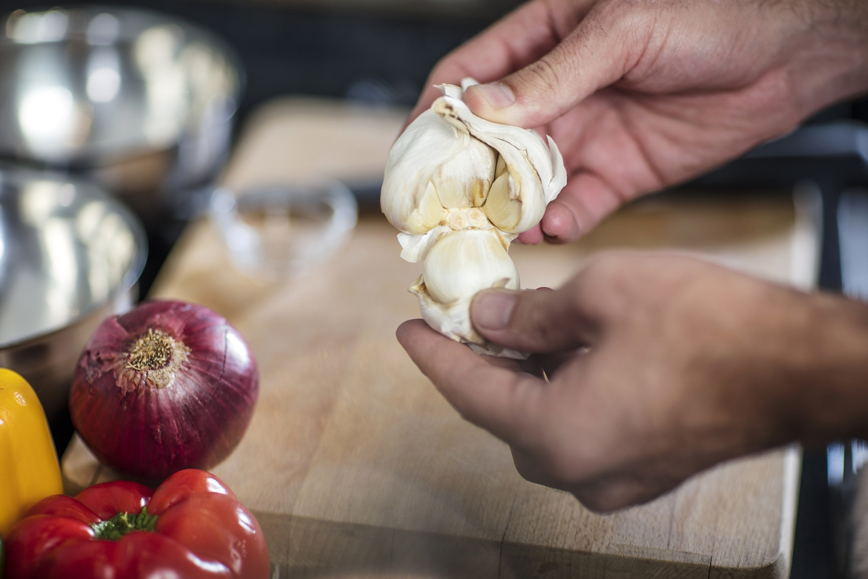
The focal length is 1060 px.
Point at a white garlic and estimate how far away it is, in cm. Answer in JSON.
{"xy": [466, 207], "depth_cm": 38.8}
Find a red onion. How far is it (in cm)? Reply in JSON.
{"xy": [163, 389], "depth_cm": 39.4}
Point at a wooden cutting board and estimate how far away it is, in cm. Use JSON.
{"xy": [406, 443], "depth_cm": 43.8}
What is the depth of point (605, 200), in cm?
50.8
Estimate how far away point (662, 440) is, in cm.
33.6
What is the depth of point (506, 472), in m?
0.393
